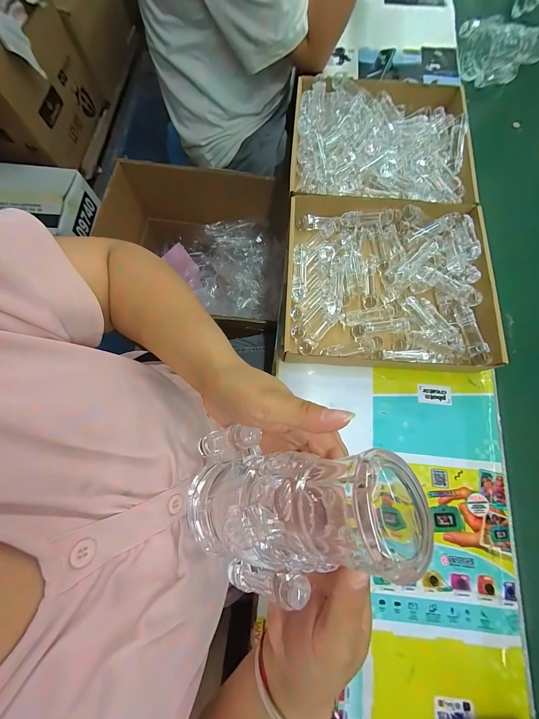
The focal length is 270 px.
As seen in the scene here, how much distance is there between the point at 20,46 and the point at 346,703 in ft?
6.742

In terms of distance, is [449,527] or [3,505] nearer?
[3,505]

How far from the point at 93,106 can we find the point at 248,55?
137.9 centimetres

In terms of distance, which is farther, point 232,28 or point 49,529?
point 232,28

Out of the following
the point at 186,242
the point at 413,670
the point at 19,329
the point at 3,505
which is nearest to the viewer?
the point at 3,505

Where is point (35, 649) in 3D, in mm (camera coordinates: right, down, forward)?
(-128, 159, 147)

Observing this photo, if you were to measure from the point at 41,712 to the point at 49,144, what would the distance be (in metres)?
2.009

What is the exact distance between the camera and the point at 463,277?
40.9 cm

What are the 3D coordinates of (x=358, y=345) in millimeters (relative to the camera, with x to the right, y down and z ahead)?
(139, -21, 417)

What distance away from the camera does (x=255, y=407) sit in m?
0.174

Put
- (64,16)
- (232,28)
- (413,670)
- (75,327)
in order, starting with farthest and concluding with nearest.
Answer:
(64,16) → (232,28) → (413,670) → (75,327)

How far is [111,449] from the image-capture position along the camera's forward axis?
201 millimetres

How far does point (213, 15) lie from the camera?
1.670ft

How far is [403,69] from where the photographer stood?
0.588m

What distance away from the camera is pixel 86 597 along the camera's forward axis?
0.562ft

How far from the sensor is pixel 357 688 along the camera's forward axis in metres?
0.322

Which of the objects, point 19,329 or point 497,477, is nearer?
point 19,329

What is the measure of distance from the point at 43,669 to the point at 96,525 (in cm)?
6.7

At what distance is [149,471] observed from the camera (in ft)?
0.725

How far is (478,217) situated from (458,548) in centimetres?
48.9

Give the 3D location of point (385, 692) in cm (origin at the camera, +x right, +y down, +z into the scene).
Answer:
(13.9, 39.8, 32.1)

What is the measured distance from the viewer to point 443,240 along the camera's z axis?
17.26 inches

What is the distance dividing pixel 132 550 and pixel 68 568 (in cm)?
4.2
